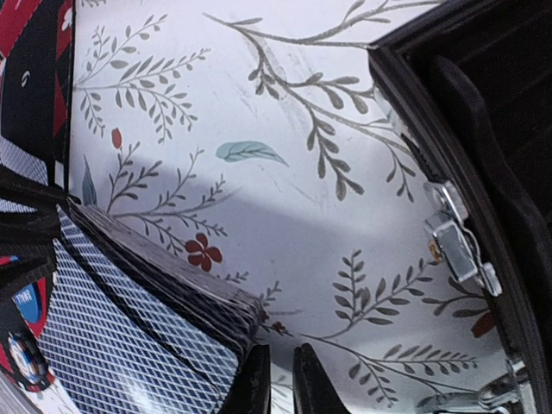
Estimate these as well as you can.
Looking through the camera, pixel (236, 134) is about 0.095 meters away.
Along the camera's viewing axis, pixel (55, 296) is 0.086 meters out.
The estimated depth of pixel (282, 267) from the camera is 0.094 meters.
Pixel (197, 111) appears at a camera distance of 0.098 meters.
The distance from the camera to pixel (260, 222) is 0.095 meters.
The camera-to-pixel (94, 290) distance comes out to 0.079 meters.
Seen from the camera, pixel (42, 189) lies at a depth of 0.101 meters.
